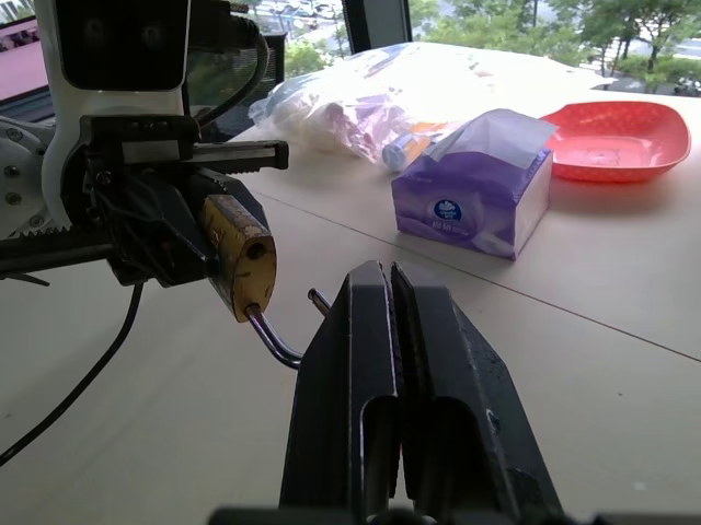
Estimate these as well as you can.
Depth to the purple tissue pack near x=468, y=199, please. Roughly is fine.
37 cm
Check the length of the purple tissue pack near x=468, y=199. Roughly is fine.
14 cm
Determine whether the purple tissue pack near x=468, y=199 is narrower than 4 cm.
no
